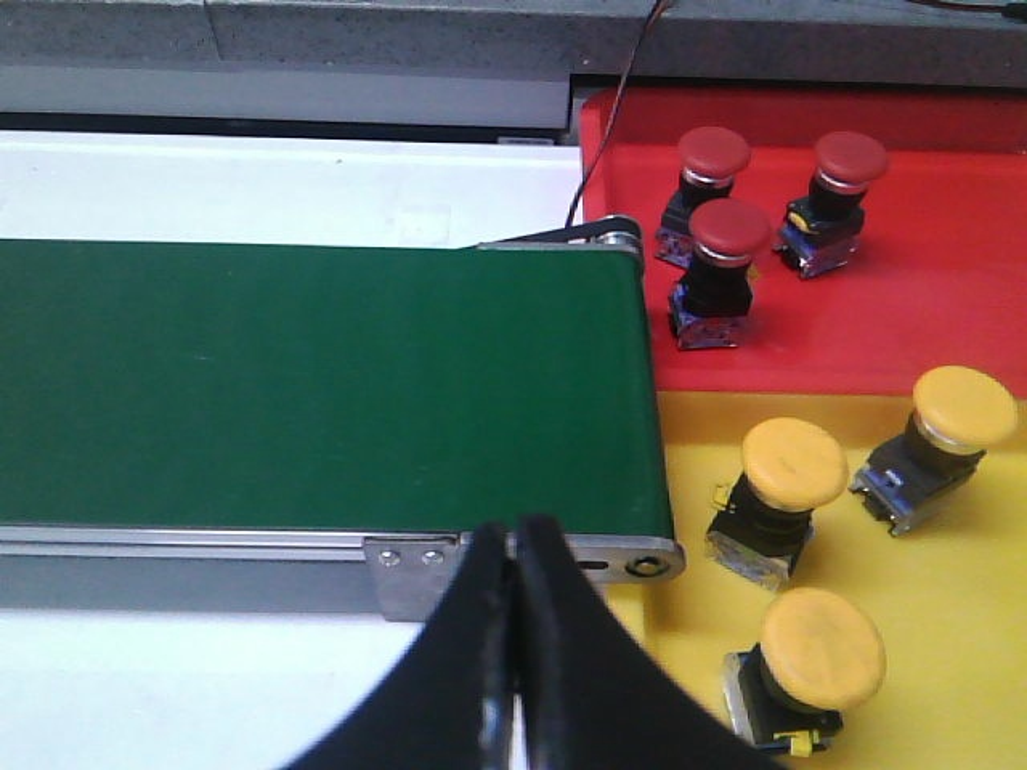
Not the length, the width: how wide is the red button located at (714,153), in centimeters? About 3.6 centimeters across.
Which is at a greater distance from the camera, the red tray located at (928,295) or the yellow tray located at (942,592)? The farther one is the red tray.
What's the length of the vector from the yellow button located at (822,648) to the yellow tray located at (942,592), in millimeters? 127 millimeters or so.
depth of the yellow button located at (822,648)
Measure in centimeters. It's roughly 24.6 centimeters from the lens.
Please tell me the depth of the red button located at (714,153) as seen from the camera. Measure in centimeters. The camera is 41.1 centimeters from the red button located at (714,153).
